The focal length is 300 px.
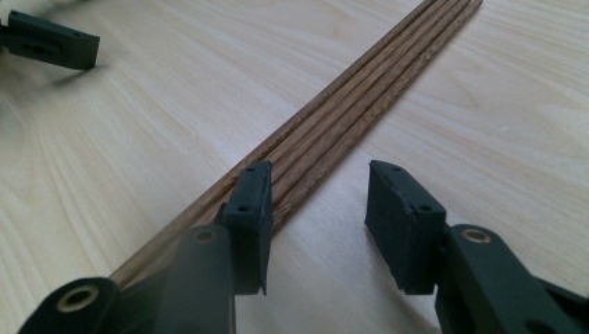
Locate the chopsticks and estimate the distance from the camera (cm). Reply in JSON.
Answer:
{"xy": [360, 89], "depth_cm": 13.8}

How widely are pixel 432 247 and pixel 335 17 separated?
0.148 meters

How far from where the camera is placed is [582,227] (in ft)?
0.323

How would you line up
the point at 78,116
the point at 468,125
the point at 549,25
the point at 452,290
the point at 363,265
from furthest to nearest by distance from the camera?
1. the point at 78,116
2. the point at 549,25
3. the point at 468,125
4. the point at 363,265
5. the point at 452,290

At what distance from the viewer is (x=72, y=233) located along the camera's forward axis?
129 millimetres

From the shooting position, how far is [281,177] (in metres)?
0.121

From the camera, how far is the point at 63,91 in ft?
0.595

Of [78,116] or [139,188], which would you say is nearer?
[139,188]

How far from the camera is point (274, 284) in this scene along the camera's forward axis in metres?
0.105

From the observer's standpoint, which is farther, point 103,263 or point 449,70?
point 449,70

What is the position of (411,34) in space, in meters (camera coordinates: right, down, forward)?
(0.061, -0.068, 0.153)

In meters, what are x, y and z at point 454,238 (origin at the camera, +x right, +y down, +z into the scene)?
(0.035, 0.015, 0.065)

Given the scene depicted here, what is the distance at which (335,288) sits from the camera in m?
0.101

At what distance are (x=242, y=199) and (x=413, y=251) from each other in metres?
0.043

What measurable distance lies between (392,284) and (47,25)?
212 millimetres

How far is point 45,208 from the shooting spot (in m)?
0.139

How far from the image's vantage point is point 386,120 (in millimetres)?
132

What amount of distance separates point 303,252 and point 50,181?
130 millimetres
